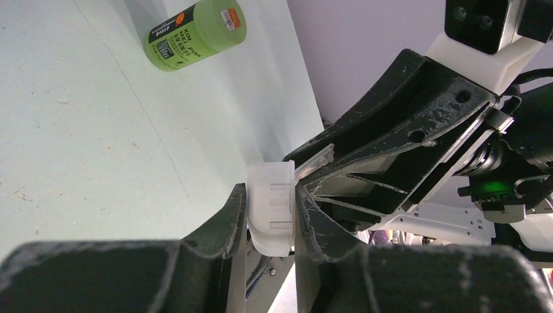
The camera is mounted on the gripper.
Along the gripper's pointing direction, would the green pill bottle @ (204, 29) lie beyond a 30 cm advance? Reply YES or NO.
NO

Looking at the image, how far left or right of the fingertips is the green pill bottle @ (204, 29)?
It's 2.6 in left.

